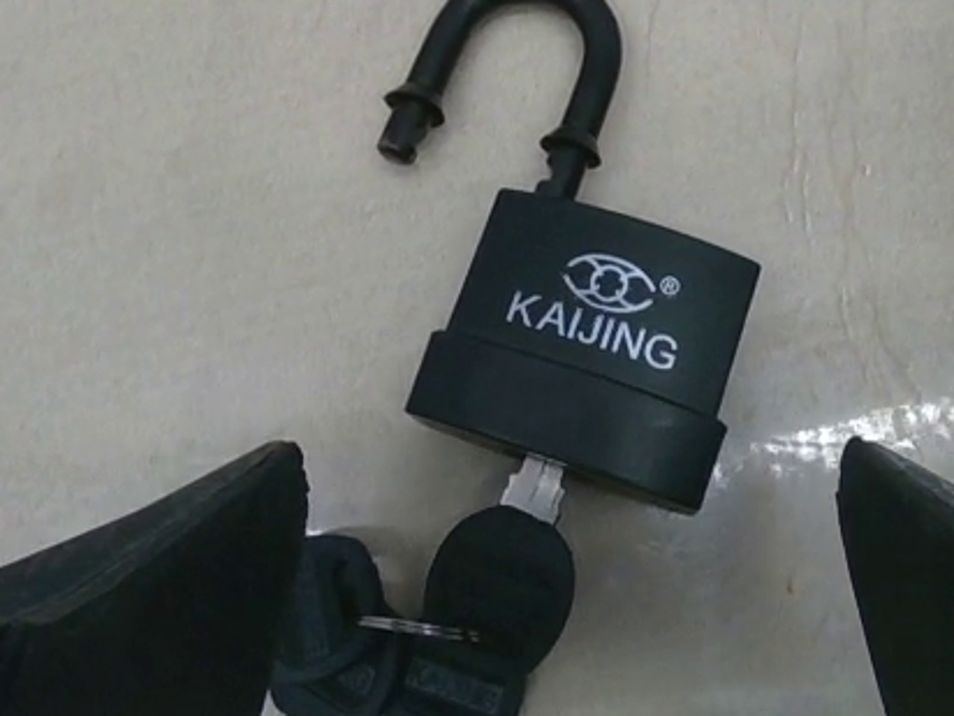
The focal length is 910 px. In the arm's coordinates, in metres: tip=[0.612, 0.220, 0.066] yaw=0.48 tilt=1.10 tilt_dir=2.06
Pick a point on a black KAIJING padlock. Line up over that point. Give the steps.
Black KAIJING padlock: at (584, 353)
Spot straight below the gripper: (571, 468)
Error right in the image: about 0.002 m
Error up in the image: about 0.021 m
Image right, in the arm's axes = (cos(yaw), sin(yaw)) = (cos(0.48), sin(0.48)) = (0.887, 0.462)
Image up, in the arm's axes = (-sin(yaw), cos(yaw)) = (-0.462, 0.887)
Move = error right * image right + error up * image up = 0.002 * (0.887, 0.462) + 0.021 * (-0.462, 0.887) = (-0.008, 0.020) m
New position = tip + move = (0.612, 0.220) + (-0.008, 0.020) = (0.604, 0.240) m
Length of the move = sqrt((-0.008)^2 + 0.020^2) = 0.022 m
Lined up before the move (within 0.02 m)? 0.022 >= 0.02, so no
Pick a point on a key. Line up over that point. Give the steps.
Key: at (503, 585)
Spot straight below the gripper: (571, 468)
Error right in the image: about -0.012 m
Error up in the image: about -0.019 m
Image right, in the arm's axes = (cos(yaw), sin(yaw)) = (cos(0.48), sin(0.48)) = (0.887, 0.462)
Image up, in the arm's axes = (-sin(yaw), cos(yaw)) = (-0.462, 0.887)
Move = error right * image right + error up * image up = -0.012 * (0.887, 0.462) + (-0.019) * (-0.462, 0.887) = (-0.002, -0.022) m
New position = tip + move = (0.612, 0.220) + (-0.002, -0.022) = (0.610, 0.198) m
Length of the move = sqrt((-0.002)^2 + (-0.022)^2) = 0.022 m
Lined up before the move (within 0.02 m)? 0.022 >= 0.02, so no
